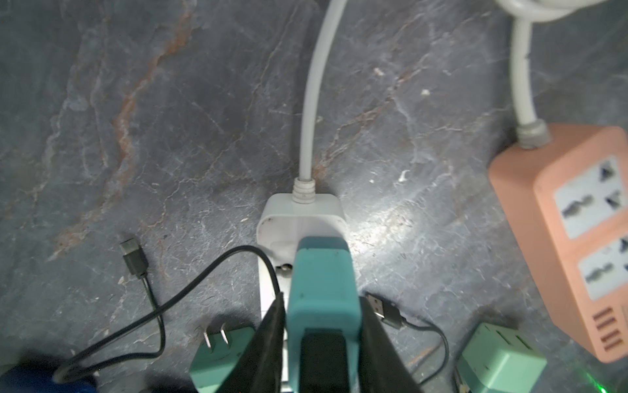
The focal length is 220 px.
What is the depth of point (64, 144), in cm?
12.4
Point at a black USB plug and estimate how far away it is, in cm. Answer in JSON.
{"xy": [134, 255], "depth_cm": 14.5}
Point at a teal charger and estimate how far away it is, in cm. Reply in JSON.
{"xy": [323, 302], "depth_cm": 7.3}
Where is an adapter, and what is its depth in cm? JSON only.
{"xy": [559, 184], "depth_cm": 11.4}
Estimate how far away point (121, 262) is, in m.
0.15
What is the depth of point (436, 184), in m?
0.14
